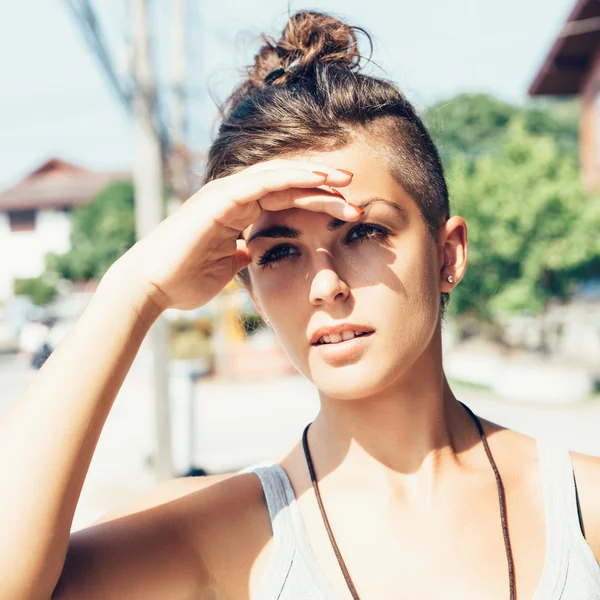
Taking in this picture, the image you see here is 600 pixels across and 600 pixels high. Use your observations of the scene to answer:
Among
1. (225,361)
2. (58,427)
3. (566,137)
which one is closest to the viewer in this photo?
(58,427)

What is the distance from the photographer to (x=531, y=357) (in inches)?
434

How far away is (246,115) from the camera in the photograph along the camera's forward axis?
148 cm

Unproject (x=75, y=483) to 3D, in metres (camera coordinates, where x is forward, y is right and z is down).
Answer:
(1.14, -0.37, 0.30)

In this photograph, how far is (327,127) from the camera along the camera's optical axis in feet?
4.59

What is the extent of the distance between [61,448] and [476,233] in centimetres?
967

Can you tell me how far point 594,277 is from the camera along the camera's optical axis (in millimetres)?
10812

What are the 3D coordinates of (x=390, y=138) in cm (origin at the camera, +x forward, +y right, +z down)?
(148, 20, -35)

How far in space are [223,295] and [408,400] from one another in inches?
426

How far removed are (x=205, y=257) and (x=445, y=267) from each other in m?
0.56

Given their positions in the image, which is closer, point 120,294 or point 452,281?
point 120,294

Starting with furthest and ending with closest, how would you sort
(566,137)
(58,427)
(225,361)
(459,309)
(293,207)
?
(566,137)
(225,361)
(459,309)
(293,207)
(58,427)

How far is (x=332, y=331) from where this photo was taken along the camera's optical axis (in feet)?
4.31

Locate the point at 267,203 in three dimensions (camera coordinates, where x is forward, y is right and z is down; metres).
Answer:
(1.33, -0.06, -0.19)

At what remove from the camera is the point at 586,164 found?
14906 mm

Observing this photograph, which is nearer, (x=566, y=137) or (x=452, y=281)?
(x=452, y=281)

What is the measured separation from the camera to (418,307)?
4.53 feet

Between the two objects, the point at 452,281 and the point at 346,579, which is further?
the point at 452,281

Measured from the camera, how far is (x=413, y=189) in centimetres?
147

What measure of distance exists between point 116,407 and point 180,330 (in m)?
4.87

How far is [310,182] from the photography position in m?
1.24

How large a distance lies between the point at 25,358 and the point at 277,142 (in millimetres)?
19883

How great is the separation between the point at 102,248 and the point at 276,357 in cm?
1786
